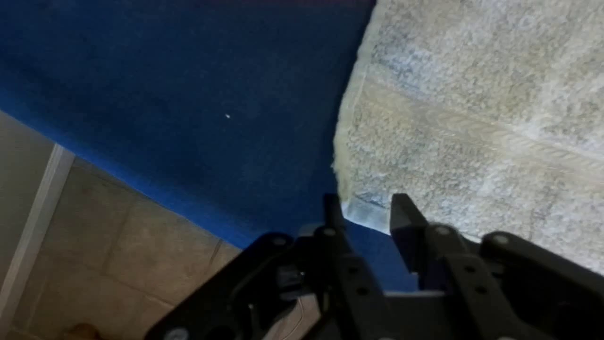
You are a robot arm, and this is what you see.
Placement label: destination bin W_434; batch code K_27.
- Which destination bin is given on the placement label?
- Bin W_434
- How far is the cloth at (x=486, y=117) located from the spot at (x=463, y=137)?
- 1.5 centimeters.
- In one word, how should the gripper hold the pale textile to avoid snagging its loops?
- Gently
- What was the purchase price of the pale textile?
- The photo cannot show that.
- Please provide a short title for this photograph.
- Gripper at a Fabric Edge
